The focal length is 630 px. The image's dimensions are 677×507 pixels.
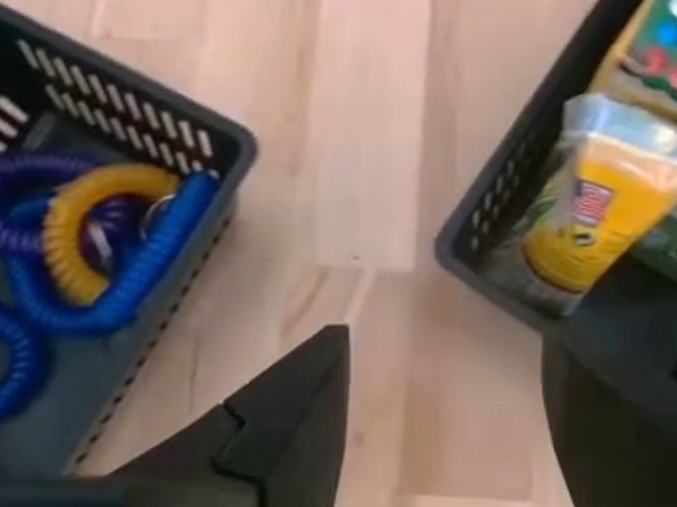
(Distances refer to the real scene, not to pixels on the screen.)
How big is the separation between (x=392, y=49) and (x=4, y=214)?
0.520ft

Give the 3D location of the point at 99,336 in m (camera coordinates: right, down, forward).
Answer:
(-0.083, 0.029, 0.227)

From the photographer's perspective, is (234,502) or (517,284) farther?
(517,284)

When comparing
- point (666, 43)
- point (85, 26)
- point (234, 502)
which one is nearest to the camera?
point (234, 502)

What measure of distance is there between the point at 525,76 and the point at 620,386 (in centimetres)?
19.9

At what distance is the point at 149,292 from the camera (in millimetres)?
188

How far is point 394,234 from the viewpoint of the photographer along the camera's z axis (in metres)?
0.238

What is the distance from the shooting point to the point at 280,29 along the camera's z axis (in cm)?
26.1

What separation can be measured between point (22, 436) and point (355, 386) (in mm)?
116

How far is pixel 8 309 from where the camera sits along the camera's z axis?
231 millimetres

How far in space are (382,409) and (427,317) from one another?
37mm

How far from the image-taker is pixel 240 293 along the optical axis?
0.776 feet

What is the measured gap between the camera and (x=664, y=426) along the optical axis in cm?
6.7

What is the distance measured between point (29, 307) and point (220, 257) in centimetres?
6.6

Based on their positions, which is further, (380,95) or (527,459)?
(380,95)

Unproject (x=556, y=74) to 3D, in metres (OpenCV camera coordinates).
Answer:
(0.067, -0.055, 0.185)

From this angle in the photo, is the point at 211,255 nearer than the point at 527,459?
No

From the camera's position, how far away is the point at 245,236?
0.241 m

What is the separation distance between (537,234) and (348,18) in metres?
0.132

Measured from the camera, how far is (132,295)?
0.187 m

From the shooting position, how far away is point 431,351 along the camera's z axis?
0.745 feet

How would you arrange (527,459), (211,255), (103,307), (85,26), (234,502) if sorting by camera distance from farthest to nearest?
(85,26)
(211,255)
(527,459)
(103,307)
(234,502)

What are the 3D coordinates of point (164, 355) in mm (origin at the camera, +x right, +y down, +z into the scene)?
(-62, 37, 233)
